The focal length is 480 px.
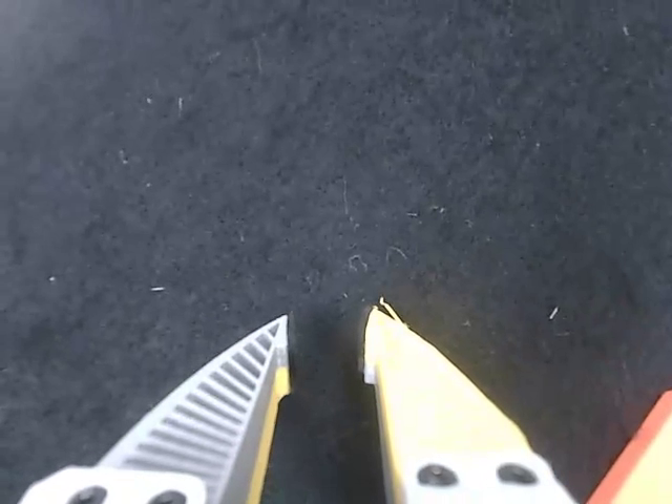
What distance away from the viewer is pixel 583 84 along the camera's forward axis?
0.481ft

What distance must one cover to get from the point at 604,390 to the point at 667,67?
102mm

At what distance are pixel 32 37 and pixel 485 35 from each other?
0.423 ft

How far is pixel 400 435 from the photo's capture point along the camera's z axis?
0.276ft

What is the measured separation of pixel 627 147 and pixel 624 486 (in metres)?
0.100

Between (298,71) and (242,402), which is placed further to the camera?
(298,71)

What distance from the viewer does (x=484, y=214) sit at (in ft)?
0.467

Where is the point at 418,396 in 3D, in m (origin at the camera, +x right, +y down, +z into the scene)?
(0.018, 0.029, 0.094)

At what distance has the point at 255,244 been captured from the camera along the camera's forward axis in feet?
0.443

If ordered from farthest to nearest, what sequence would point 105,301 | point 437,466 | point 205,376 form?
1. point 105,301
2. point 205,376
3. point 437,466

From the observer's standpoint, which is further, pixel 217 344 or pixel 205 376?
pixel 217 344

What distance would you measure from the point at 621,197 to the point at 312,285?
0.098m

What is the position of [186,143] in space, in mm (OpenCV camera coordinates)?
(-39, -29, 134)

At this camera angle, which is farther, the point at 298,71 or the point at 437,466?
the point at 298,71

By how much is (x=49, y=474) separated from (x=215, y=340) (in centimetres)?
5.6

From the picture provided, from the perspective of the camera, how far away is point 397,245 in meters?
0.139

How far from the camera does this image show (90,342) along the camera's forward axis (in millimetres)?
130

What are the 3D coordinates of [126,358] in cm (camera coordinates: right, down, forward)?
(-5.4, 3.1, 13.1)

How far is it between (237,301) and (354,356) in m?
0.037

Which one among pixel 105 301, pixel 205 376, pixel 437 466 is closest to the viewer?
pixel 437 466

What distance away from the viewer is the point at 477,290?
14.1cm

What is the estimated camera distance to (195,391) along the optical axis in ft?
0.315

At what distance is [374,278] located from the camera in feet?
0.454
